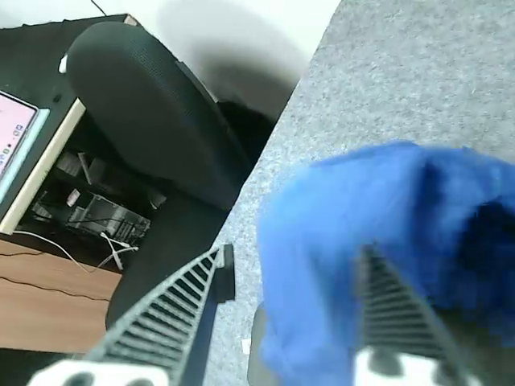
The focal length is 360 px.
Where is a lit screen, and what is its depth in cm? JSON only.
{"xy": [12, 121], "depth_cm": 89.4}
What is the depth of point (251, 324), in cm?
39.9
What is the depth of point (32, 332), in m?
1.019
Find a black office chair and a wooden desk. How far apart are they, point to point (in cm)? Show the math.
Black office chair: at (154, 129), depth ≈ 67.6 cm
Wooden desk: at (48, 301), depth ≈ 102.6 cm
Offset across the image ≈ 57.8 cm
Depth offset = 102.6 - 67.6 = 35.0 cm
Total distance = sqrt(offset across the image^2 + depth offset^2) = sqrt(57.8^2 + 35.0^2) = 67.6 cm
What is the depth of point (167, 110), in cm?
60.4
